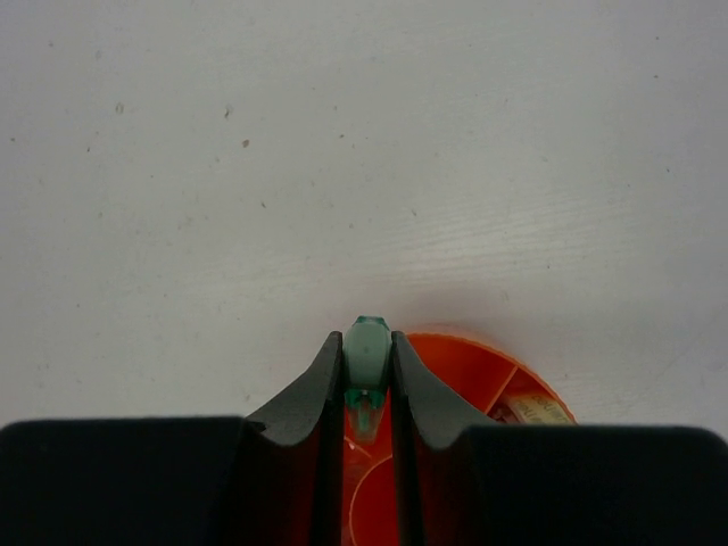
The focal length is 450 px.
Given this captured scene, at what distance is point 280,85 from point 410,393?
0.286 meters

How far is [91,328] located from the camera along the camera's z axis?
341 mm

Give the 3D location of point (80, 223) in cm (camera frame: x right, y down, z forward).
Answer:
(-22.7, -4.4, 34.4)

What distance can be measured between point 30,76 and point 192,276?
21.5 centimetres

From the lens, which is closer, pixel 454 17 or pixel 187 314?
pixel 454 17

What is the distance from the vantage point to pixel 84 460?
0.033 m

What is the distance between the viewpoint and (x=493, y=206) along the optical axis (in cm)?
29.2

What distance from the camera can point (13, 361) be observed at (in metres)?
0.353

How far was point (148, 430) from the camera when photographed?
34 mm

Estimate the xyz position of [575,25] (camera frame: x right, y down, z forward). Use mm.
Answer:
(130, -164, 285)

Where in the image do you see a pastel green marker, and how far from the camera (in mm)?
(370,350), 126 mm

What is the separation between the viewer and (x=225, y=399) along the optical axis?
0.322 meters

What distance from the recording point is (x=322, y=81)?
0.313 meters

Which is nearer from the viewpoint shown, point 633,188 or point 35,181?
point 633,188

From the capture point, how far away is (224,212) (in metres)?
0.324

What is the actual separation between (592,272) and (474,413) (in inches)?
9.17

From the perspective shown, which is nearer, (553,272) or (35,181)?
(553,272)

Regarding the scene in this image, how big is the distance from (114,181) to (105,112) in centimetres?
5.5
